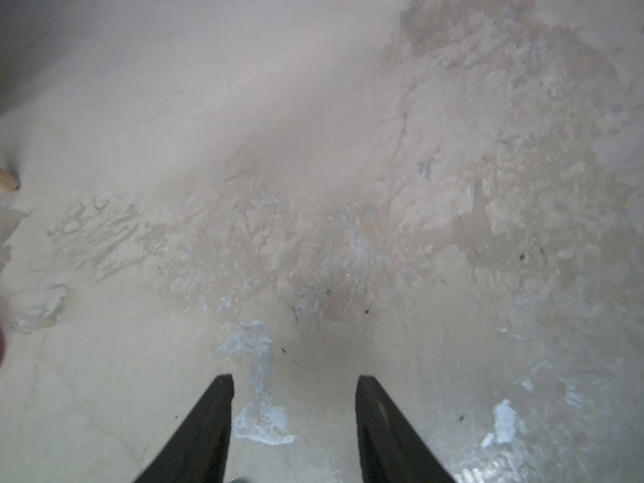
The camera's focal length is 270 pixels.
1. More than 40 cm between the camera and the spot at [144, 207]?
No.
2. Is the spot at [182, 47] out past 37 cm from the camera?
No.
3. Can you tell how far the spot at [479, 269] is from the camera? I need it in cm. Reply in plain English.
Roughly 14.7 cm.
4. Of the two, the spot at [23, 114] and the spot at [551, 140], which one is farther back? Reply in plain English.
The farther one is the spot at [23, 114].
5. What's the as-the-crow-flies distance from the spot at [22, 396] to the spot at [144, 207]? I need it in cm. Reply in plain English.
~13.6 cm
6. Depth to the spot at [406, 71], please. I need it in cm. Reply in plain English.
The depth is 17.8 cm.
